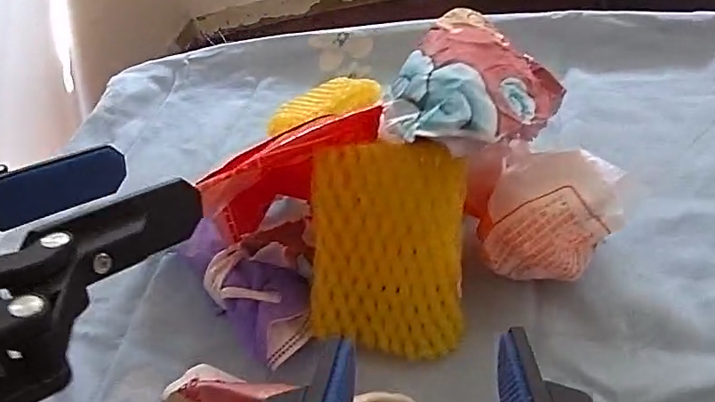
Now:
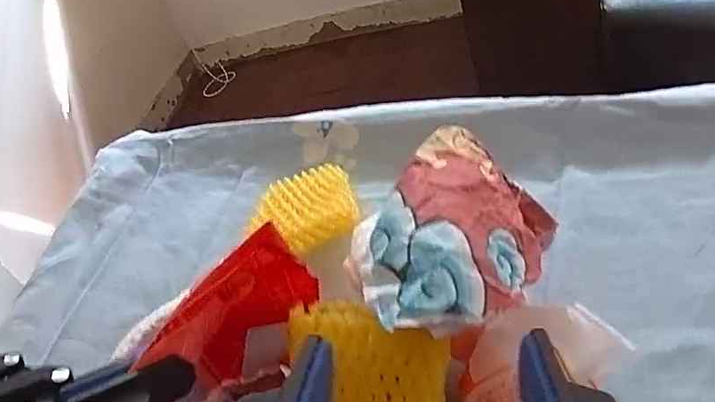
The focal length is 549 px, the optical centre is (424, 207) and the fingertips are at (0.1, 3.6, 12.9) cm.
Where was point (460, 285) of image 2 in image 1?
[475, 106]
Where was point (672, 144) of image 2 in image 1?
[669, 53]
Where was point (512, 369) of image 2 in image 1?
[530, 205]
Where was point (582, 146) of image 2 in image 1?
[585, 52]
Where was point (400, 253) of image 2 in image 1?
[419, 87]
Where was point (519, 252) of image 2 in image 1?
[530, 95]
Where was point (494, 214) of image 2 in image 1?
[506, 67]
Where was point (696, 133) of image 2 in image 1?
[691, 45]
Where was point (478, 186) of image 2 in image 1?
[491, 45]
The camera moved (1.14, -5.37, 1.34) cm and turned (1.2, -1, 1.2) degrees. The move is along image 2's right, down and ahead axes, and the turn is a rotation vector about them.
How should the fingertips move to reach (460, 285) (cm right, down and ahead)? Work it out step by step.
Match in image 1: (475, 106)
Lens distortion: small
Corrected for the turn = (475, 106) rotated by (-1.2, 1, -1.2) degrees = (482, 117)
Parallax in y = 117 − 285 = -168 px
Pixels from centre = 117 − 207 = -90 px
Depth = (focal length × move down − pixels from centre × move ahead) / parallax = (549 × (-5.37) − (-90) × 1.34) / (-168) = (-2948.13 − (-120.6)) / (-168) = -2827.53 / (-168) = 16.8 cm
Right of the camera = (x − centre x) × depth / focal length = (460 − 424) × 16.8 / 549 = 1.1 cm
Down from the camera = (y − centre y) × depth / focal length = (285 − 207) × 16.8 / 549 = 2.4 cm
Offset = (right, down, depth) − fingertips = (1.1, 2.4, 16.8) − (0.1, 3.6, 12.9) = (1.0, -1.2, 3.9) cm
Would closing now pinch that exact spot? no
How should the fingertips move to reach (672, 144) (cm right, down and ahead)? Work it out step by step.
Match in image 1: (669, 53)
Lens distortion: too large to triangulate
Depth ≈ 27.9 cm
Right of the camera ≈ 13.7 cm
Down from the camera ≈ -3.5 cm
Offset = (right, down, depth) − fingertips = (13.7, -3.5, 27.9) − (0.1, 3.6, 12.9) = (13.6, -7.1, 15.0) cm
Would closing now pinch that exact spot? no
